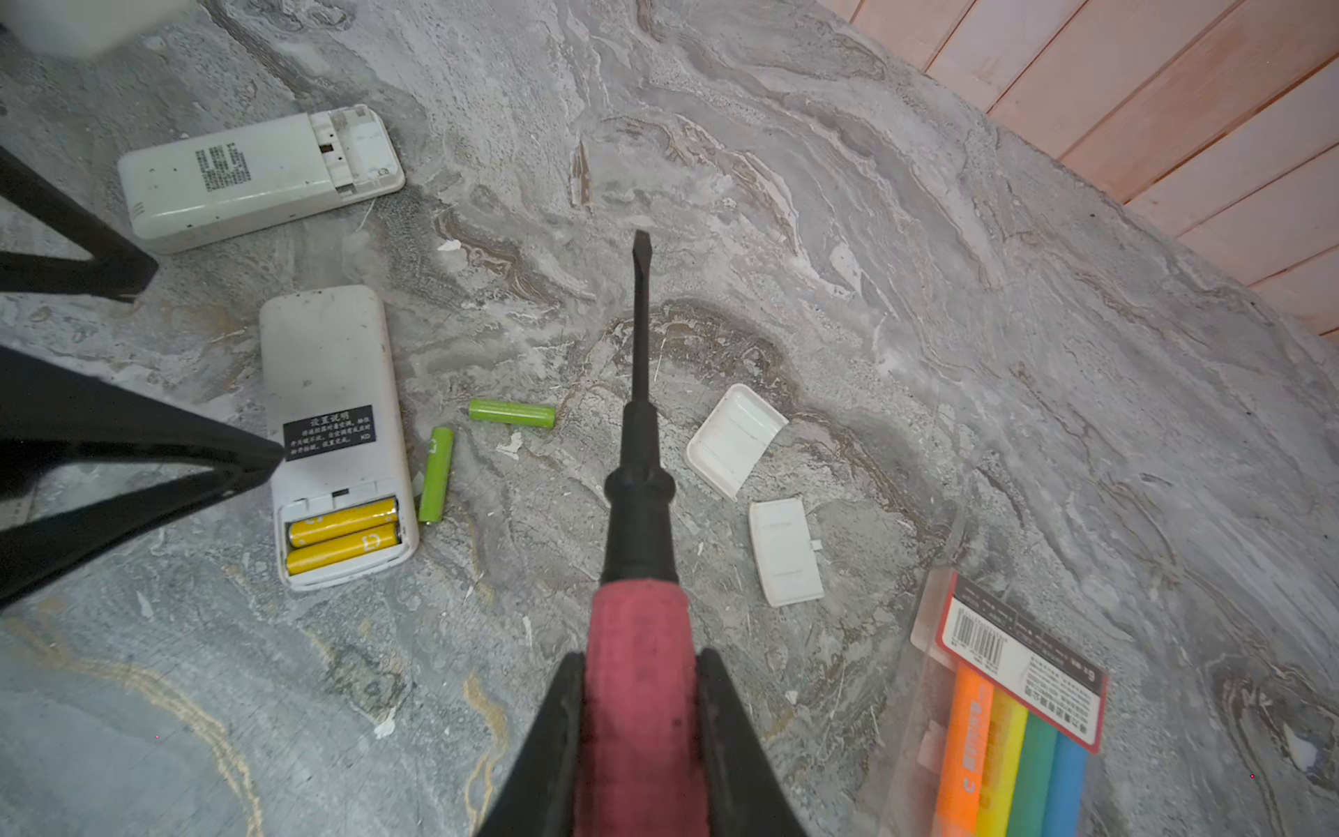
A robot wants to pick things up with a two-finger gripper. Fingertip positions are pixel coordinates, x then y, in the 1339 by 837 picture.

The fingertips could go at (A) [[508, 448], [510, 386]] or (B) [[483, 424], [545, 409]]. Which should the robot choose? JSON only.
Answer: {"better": "A", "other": "too_narrow"}

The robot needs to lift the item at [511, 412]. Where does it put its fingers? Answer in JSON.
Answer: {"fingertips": [[510, 448], [518, 386]]}

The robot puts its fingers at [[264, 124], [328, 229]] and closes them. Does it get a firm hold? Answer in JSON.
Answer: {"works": true}

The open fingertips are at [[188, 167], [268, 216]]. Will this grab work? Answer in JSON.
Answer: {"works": false, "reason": "too_narrow"}

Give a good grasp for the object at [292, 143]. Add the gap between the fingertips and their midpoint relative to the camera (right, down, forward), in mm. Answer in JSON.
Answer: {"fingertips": [[281, 114], [328, 236]], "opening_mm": 87, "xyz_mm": [-189, -126, 267]}

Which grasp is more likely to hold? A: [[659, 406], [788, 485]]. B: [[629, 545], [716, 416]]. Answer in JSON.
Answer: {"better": "A", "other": "finger_hits_object"}

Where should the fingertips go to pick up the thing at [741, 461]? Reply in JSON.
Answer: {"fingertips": [[688, 407], [769, 473]]}

